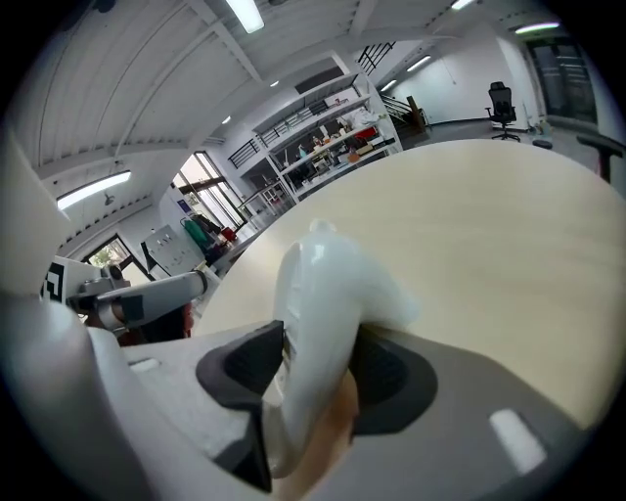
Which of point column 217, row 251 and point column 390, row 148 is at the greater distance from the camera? point column 217, row 251
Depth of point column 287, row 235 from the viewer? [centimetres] approx. 44 cm
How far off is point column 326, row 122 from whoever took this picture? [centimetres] approx. 213 cm
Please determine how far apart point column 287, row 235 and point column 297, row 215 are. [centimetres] approx. 14 cm
